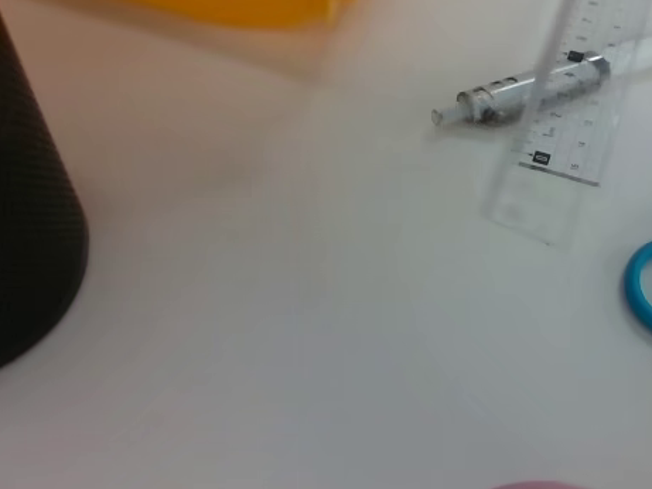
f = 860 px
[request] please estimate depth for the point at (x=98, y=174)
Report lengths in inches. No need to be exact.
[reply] About 11 in.
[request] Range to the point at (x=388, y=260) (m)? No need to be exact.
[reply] Roughly 0.26 m.
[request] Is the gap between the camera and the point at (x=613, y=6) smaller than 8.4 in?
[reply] nope
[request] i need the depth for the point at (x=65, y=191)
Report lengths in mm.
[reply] Depth: 237 mm.
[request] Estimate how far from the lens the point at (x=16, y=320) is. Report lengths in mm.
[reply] Maybe 231 mm.
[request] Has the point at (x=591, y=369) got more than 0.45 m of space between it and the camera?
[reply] nope
